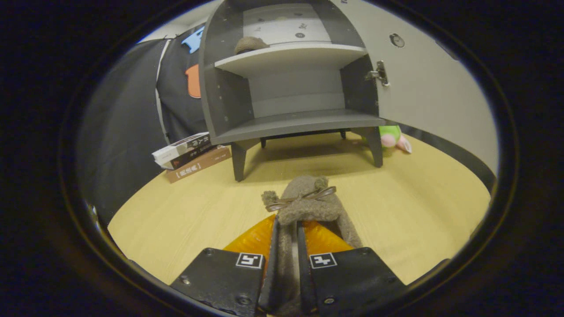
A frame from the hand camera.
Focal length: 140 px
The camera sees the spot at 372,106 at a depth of 0.27 meters.
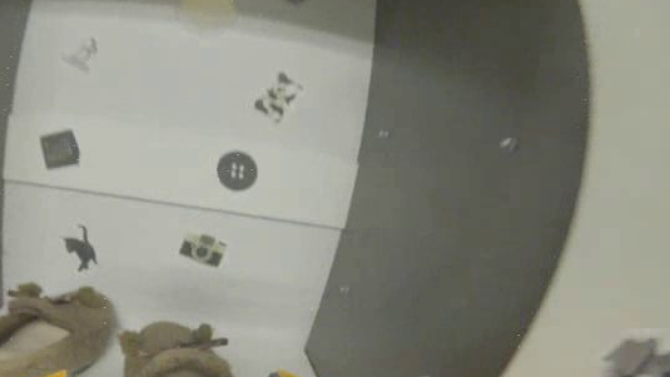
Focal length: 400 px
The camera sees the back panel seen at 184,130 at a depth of 0.34 meters.
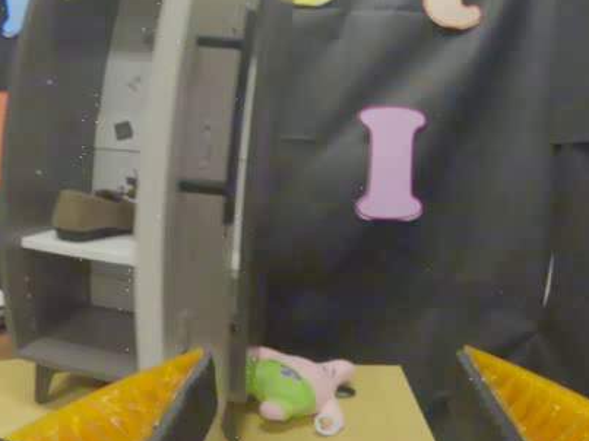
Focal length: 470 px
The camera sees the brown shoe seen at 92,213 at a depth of 0.73 meters.
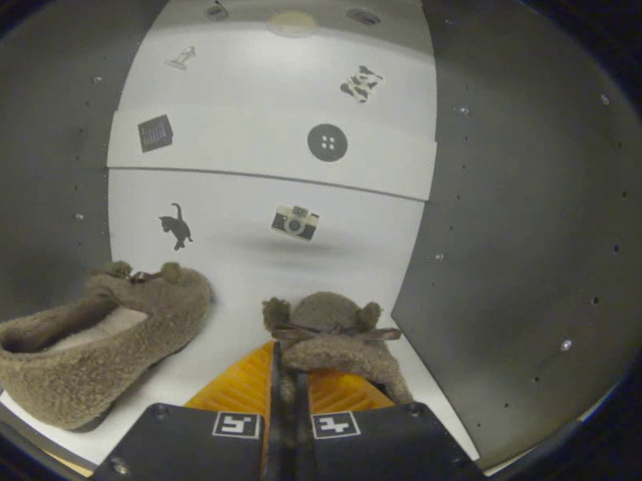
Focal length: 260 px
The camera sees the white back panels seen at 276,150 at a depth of 0.21 meters.
